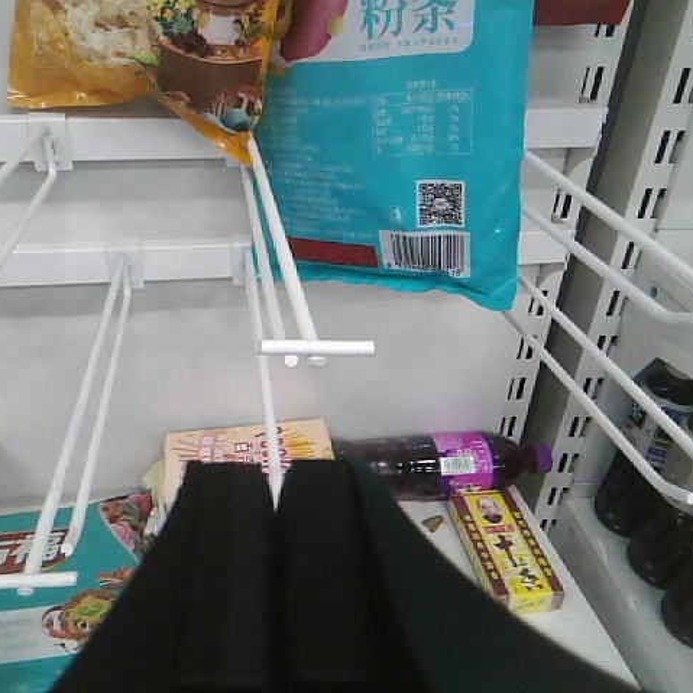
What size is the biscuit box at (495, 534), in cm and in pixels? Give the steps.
Actual size ~ 11.9 cm
Endpoints: (474, 492), (534, 611)
Size in the image = sqrt((534 - 474)**2 + (611 - 492)**2) = 133 px
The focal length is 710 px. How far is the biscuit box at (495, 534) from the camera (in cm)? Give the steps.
Depth = focal length * actual size / size in the image = 710 * 11.9 / 133 = 63.5 cm
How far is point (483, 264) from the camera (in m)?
0.443
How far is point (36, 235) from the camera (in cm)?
54.8
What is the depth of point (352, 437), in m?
0.696
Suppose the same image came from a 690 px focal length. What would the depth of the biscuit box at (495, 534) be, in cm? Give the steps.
Depth = focal length * actual size / size in the image = 690 * 11.9 / 133 = 61.7 cm
